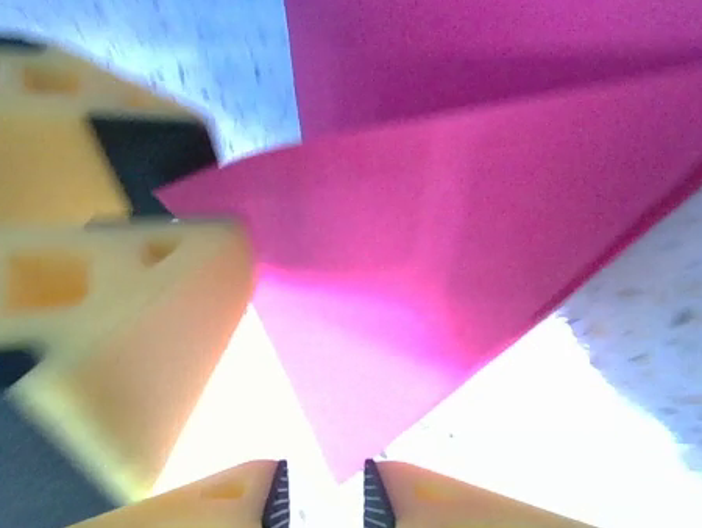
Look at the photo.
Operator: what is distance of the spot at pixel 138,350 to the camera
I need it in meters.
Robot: approx. 0.072 meters
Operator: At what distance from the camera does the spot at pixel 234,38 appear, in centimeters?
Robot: approx. 14.9 centimeters
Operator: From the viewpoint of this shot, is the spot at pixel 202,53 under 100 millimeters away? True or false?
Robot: false
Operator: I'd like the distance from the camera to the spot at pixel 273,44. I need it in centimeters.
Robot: approx. 13.9 centimeters
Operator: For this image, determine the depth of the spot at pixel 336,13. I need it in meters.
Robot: approx. 0.124 meters
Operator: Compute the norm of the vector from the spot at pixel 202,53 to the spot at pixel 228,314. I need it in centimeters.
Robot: approx. 9.7 centimeters
